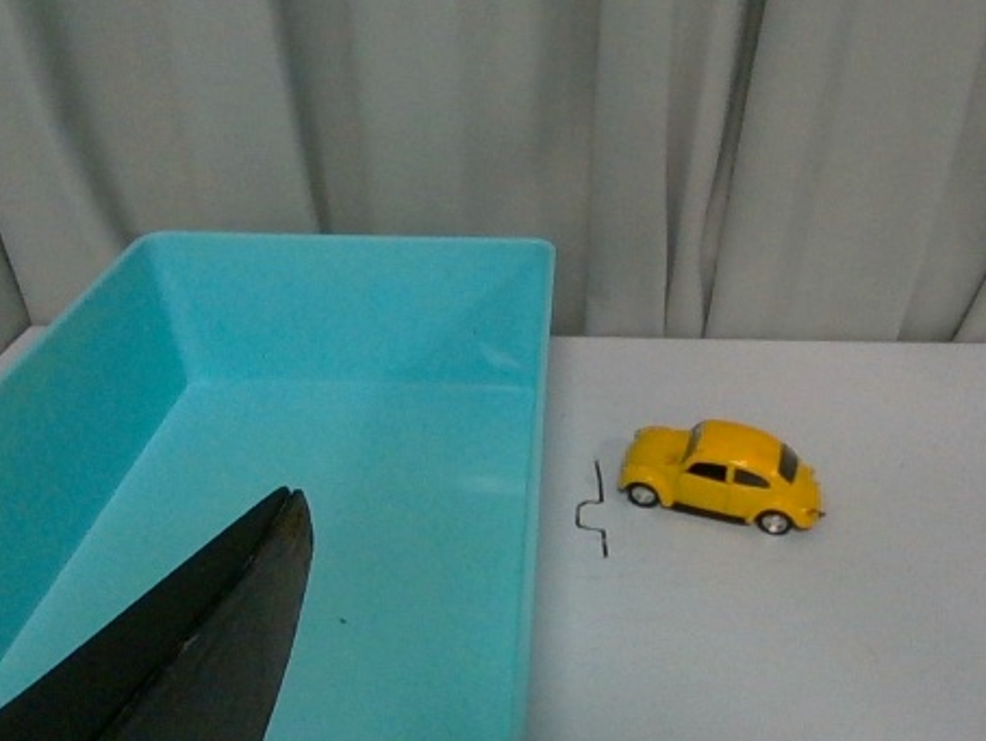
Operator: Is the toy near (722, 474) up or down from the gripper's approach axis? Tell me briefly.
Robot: It's down in the gripper's frame.
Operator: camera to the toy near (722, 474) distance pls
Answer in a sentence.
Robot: The camera sees the toy near (722, 474) at a depth of 44.6 centimetres.
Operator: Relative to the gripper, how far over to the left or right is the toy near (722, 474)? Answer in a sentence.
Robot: The lateral offset of the toy near (722, 474) from the gripper fingertips is 7.1 centimetres right.
